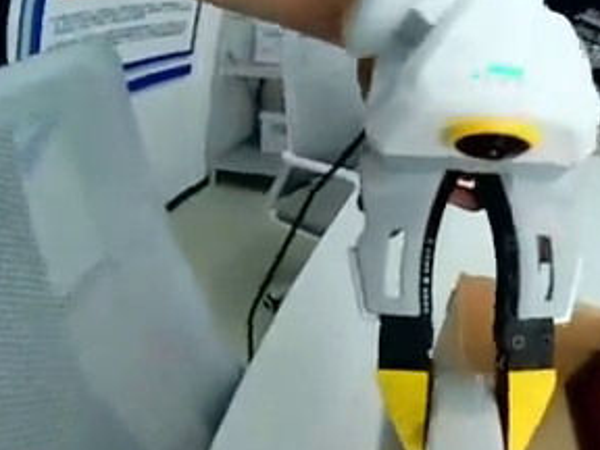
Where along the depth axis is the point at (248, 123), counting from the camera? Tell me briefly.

From the lens, the point at (248, 123) is about 109 inches away.

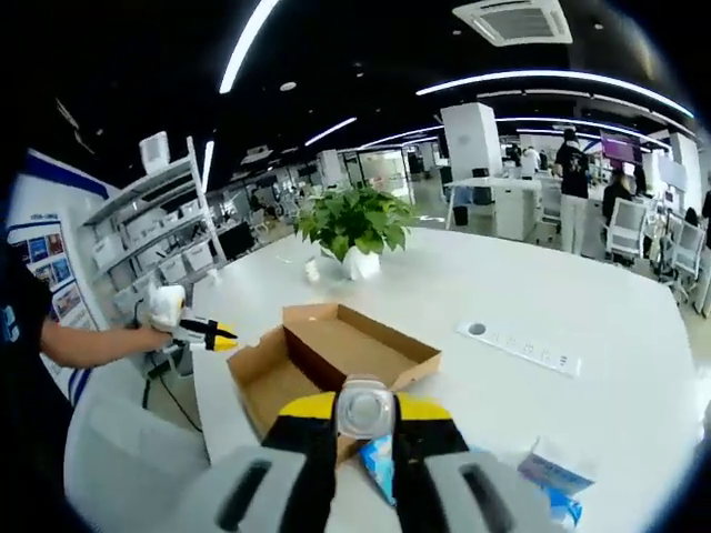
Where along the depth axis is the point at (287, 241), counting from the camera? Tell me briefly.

From the lens, the point at (287, 241) is about 64 inches away.

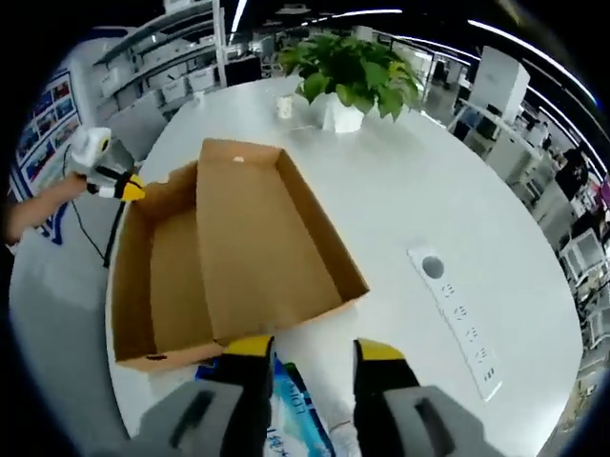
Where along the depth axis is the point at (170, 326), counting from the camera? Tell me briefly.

From the lens, the point at (170, 326) is about 9 inches away.

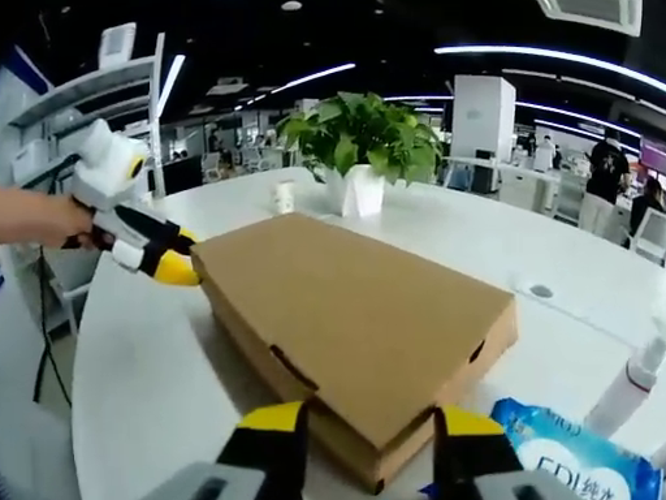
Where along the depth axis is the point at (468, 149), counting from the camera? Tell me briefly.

From the lens, the point at (468, 149) is about 186 inches away.

